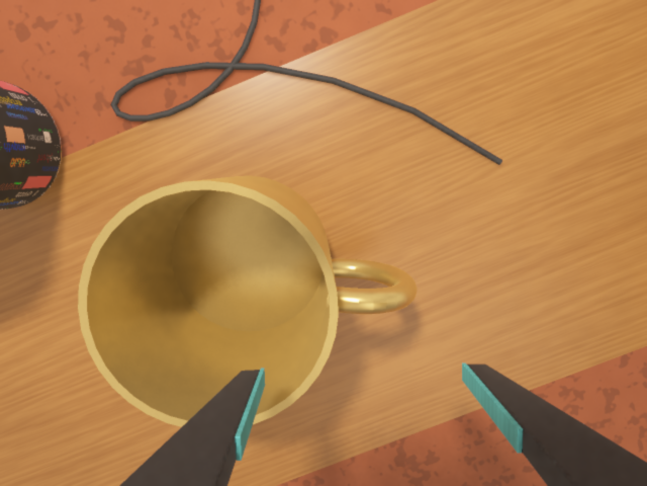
Report the depth value at the mug seen at (219,295). Answer: Maybe 25.9 cm.
What is the distance between the camera and the surface at (579,7)? Answer: Maybe 24.2 cm.
Could you estimate how far the surface at (57,346) is from the camera? Answer: Close to 26.6 cm.
More than 10 cm between the camera and the surface at (312,98)? Reply YES or NO. Answer: YES
What depth does the camera see the surface at (249,96) at? Answer: It's roughly 24.6 cm from the lens.
Does the gap between the lens and the surface at (454,225) exceed 60 cm? Reply YES or NO. Answer: NO
How far does the camera sit from the surface at (210,182)? Answer: It's 15.4 cm away.
please estimate depth for the surface at (52,435) Answer: 27.5 cm.
